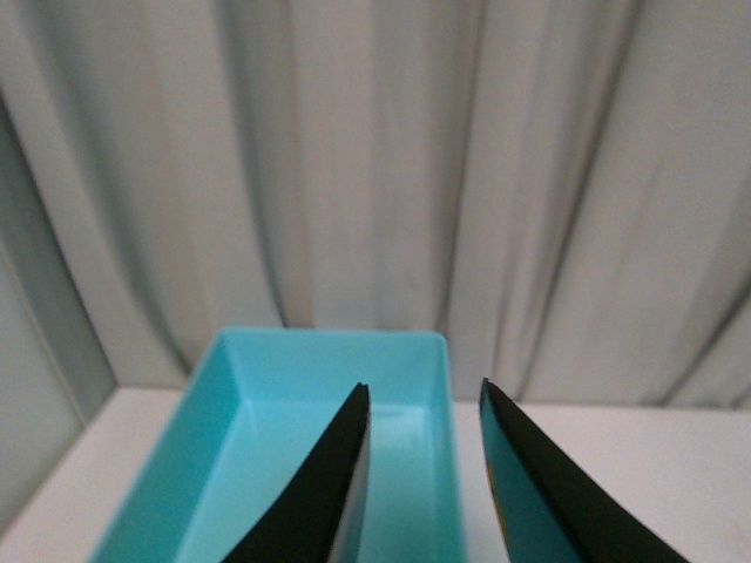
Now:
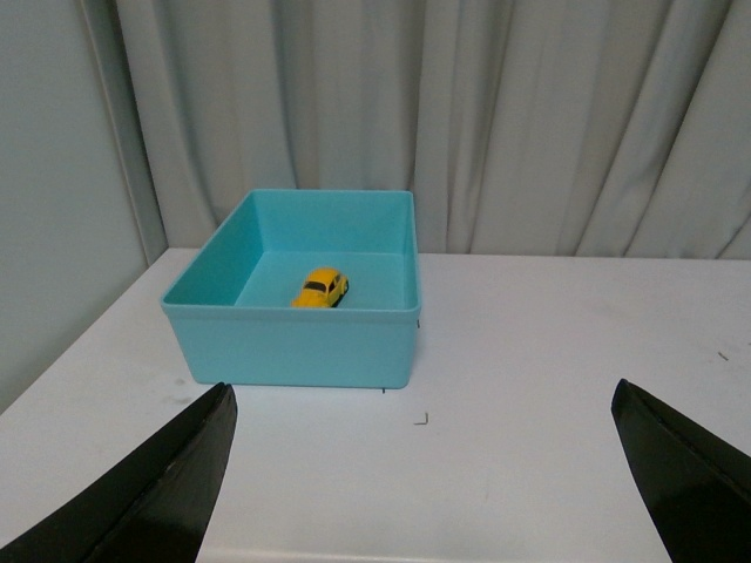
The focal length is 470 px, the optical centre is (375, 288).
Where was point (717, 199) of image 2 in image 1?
out of view
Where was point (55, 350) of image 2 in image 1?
[46, 468]
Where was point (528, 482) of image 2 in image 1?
out of view
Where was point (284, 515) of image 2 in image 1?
out of view
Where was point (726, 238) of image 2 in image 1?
out of view
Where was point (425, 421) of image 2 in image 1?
out of view
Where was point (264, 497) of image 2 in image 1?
out of view
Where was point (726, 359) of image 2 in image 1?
out of view
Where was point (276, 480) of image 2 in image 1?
out of view
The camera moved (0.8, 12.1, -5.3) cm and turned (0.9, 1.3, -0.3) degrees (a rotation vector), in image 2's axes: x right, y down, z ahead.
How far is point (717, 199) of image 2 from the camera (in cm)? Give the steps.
In image 1: out of view, so can't triangulate
Depth ≈ 61.0 cm
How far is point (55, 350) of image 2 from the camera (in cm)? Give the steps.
In image 1: (46, 468)
Lens distortion: small
Corrected for the turn = (46, 468) rotated by (-0.9, -1.3, 0.3) degrees = (27, 478)
Disparity in y = 478 − 350 = 128 px
Pixels from centre = 478 − 288 = 190 px
Depth = (focal length × move down − pixels from centre × move ahead) / disparity = (470 × 12.1 − 190 × (-5.3)) / 128 = (5687 − (-1007)) / 128 = 6694 / 128 = 52.3 cm
